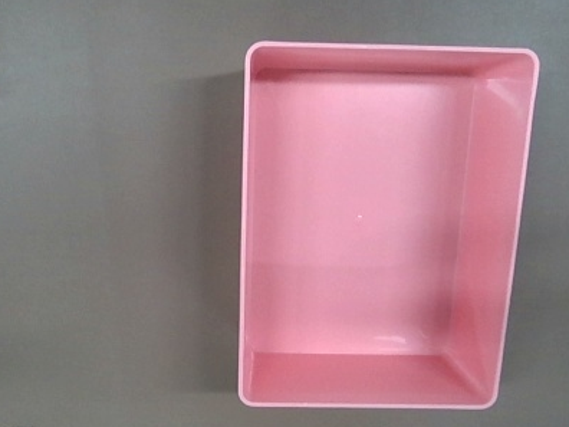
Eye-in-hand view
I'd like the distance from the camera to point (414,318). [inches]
23.9 in.
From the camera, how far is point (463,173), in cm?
58.6 cm.
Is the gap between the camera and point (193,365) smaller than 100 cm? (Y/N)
Y.
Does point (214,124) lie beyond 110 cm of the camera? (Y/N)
N.
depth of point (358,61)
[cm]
51.7 cm.
